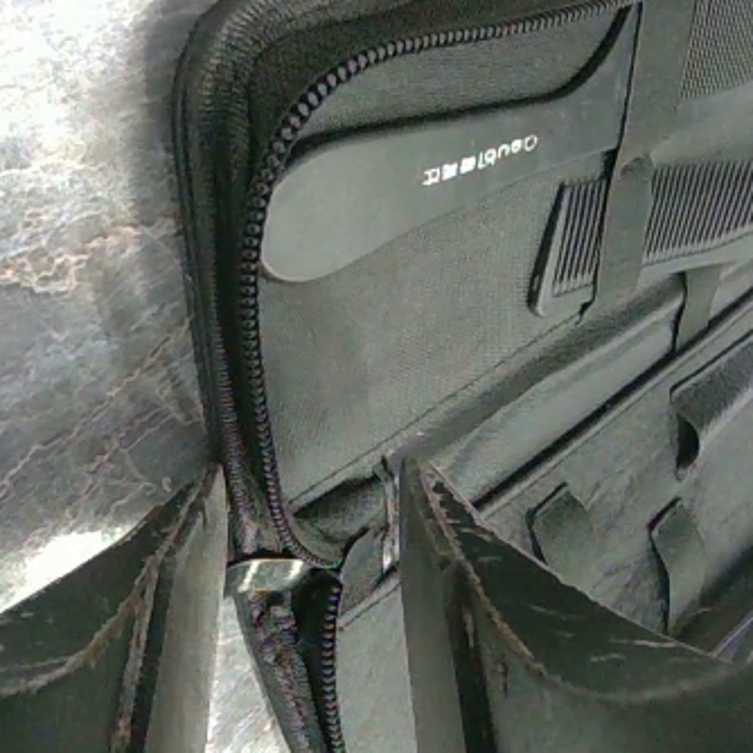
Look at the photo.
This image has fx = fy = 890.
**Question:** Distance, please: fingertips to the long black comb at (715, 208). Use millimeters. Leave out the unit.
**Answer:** 132

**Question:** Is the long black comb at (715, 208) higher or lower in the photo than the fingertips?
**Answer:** higher

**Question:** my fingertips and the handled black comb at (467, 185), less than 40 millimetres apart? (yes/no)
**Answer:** no

